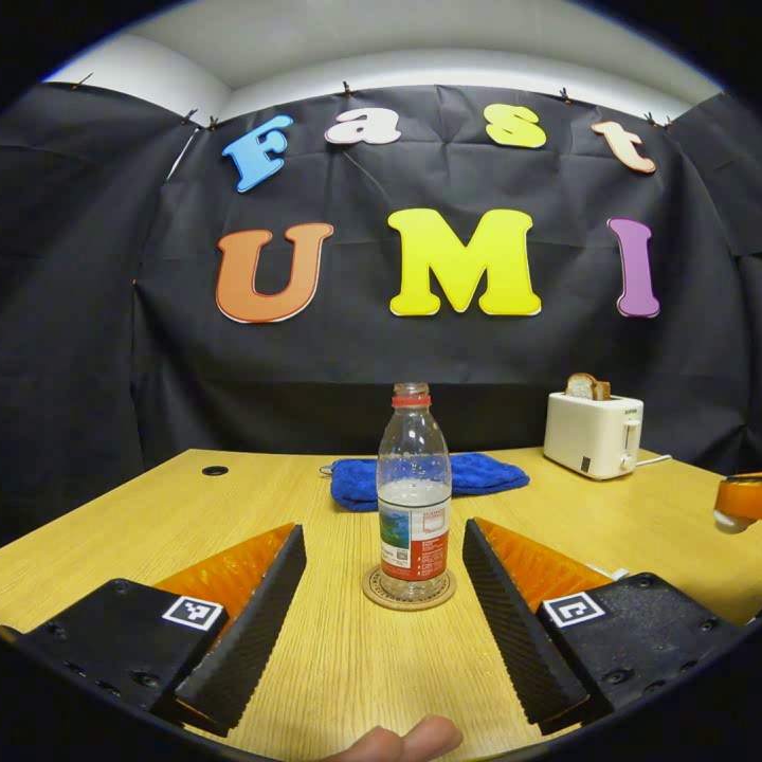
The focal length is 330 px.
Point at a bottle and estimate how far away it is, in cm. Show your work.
Position in the image: (413, 453)
Endpoints: (377, 492), (450, 492)
Span in pixels = 450 - 377 = 73 px
Actual span ≈ 5.5 cm
Distance from the camera = focal length × actual span / span in pixels = 330 × 5.5 / 73 = 24.9 cm
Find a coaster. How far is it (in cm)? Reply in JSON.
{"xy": [379, 596], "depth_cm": 24.8}
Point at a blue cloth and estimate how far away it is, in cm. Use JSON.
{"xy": [483, 477], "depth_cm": 51.8}
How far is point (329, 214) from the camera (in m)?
0.708
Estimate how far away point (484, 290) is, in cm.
69.4
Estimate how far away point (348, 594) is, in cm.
25.5
